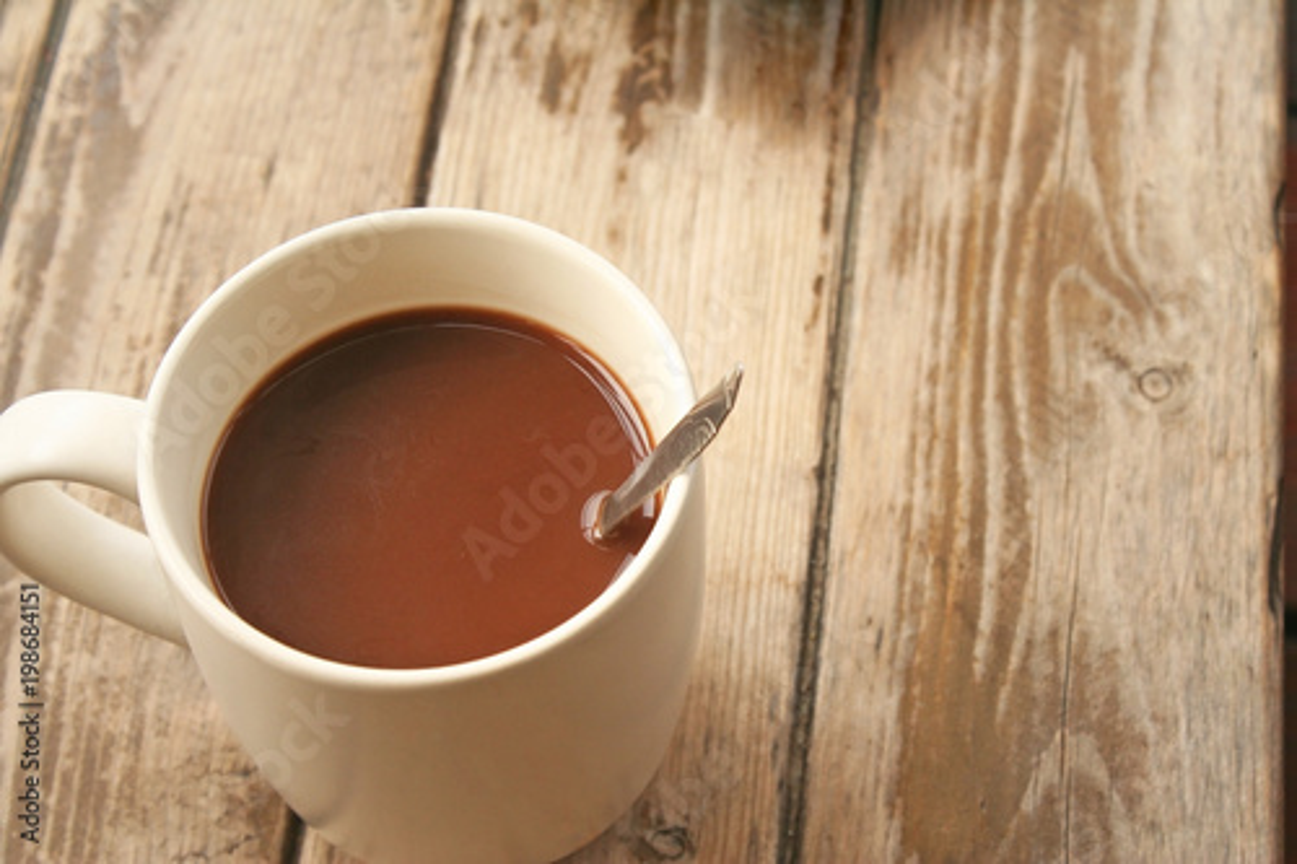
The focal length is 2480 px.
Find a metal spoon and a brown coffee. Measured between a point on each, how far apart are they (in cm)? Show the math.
Metal spoon: at (667, 457), depth ≈ 38.5 cm
Brown coffee: at (421, 491), depth ≈ 40.8 cm
Offset across the image ≈ 4.1 cm
Depth offset = 40.8 - 38.5 = 2.3 cm
Total distance = sqrt(offset across the image^2 + depth offset^2) = sqrt(4.1^2 + 2.3^2) = 4.7 cm
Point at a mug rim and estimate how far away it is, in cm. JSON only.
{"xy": [387, 675], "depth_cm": 36.8}
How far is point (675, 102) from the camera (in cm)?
53.2
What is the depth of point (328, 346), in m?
0.428
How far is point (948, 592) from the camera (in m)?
0.478
